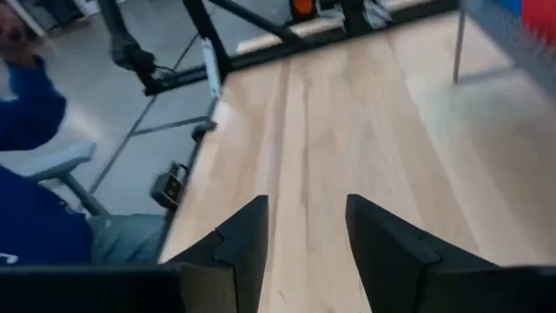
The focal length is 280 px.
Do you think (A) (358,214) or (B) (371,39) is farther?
(B) (371,39)

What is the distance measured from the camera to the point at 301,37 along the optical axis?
0.73 meters

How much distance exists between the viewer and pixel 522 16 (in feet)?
1.05

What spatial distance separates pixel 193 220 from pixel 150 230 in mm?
440

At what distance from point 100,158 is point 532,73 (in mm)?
2797

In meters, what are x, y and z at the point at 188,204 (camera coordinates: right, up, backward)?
(-0.160, -0.083, -0.496)

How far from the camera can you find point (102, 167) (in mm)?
2301

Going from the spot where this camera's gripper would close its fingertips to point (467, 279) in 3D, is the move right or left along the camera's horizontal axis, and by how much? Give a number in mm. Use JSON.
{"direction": "right", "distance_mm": 21}

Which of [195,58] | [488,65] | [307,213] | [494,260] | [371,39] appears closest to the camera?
[494,260]

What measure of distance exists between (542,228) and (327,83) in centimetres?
42.4

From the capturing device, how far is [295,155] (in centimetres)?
49.1

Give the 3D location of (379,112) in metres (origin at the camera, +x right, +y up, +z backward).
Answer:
(0.176, 0.080, -0.495)

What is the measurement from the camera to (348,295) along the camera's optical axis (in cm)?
31.7

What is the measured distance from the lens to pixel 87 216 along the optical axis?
86.1 centimetres

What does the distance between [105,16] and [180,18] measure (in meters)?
3.93

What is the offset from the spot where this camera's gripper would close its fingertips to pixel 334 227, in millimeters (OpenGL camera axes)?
(63, -75, -269)

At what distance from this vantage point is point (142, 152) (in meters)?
2.26

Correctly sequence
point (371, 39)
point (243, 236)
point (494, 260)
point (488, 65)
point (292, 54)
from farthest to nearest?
point (292, 54), point (371, 39), point (488, 65), point (494, 260), point (243, 236)

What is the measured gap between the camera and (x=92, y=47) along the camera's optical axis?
493.2cm

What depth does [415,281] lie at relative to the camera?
2.40 inches

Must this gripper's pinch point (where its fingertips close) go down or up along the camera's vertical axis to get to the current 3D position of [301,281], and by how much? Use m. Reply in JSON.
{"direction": "down", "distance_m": 0.133}

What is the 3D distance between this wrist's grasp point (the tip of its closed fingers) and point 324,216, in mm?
296

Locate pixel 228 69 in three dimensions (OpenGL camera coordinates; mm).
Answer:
(-140, 247, -781)

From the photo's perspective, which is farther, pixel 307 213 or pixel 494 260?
pixel 307 213

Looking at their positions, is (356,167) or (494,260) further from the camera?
(356,167)

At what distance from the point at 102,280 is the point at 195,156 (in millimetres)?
569

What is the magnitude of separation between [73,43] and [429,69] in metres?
6.94
